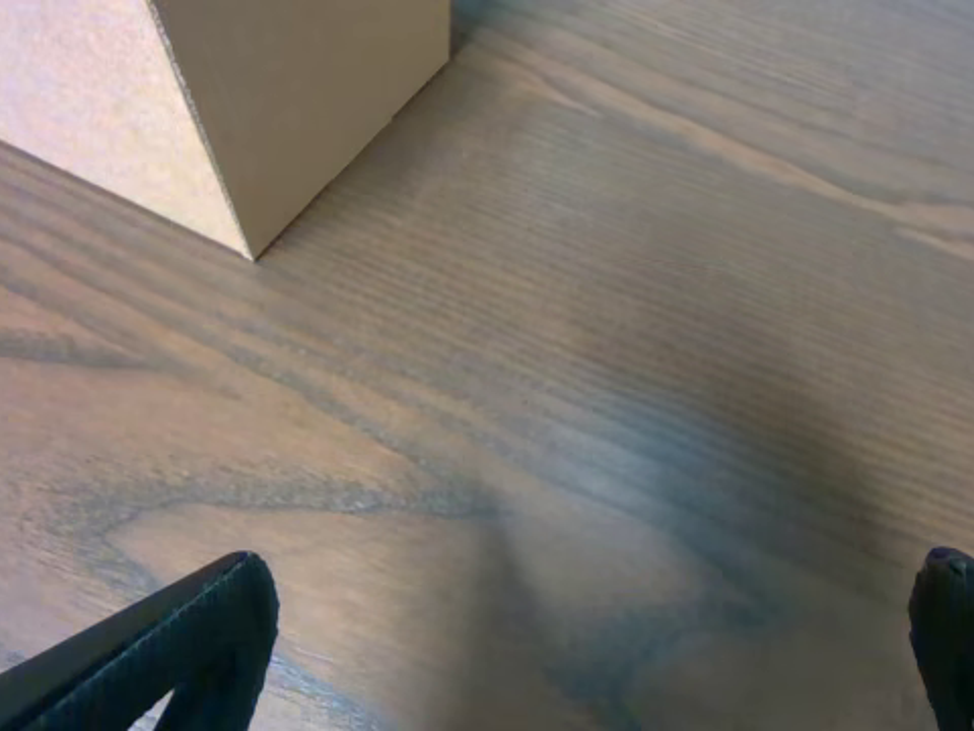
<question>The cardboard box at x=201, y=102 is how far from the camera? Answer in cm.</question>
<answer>The distance from the camera to the cardboard box at x=201, y=102 is 17.3 cm.</answer>
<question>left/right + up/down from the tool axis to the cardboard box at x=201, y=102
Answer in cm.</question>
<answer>In its own frame, the gripper should go toward the cardboard box at x=201, y=102 by 10.2 cm to the left and 6.2 cm up.</answer>
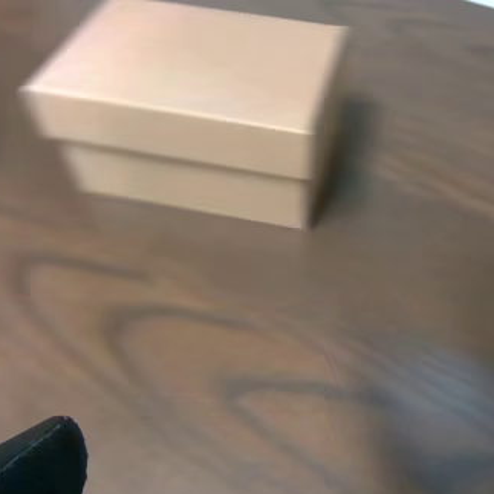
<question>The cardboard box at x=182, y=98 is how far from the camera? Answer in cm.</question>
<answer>The distance from the camera to the cardboard box at x=182, y=98 is 32.5 cm.</answer>
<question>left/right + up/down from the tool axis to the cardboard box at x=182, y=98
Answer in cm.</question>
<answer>In its own frame, the gripper should go toward the cardboard box at x=182, y=98 by 9.2 cm to the left and 4.1 cm up.</answer>
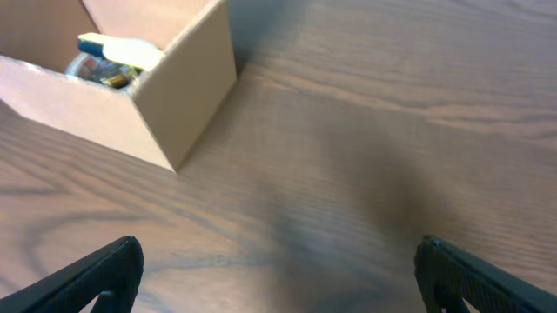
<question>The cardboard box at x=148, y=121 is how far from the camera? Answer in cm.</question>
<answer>The distance from the camera to the cardboard box at x=148, y=121 is 20.6 cm.</answer>
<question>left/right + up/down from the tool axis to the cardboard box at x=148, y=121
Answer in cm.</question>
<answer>In its own frame, the gripper should go toward the cardboard box at x=148, y=121 by 9.4 cm to the left and 0.8 cm up.</answer>
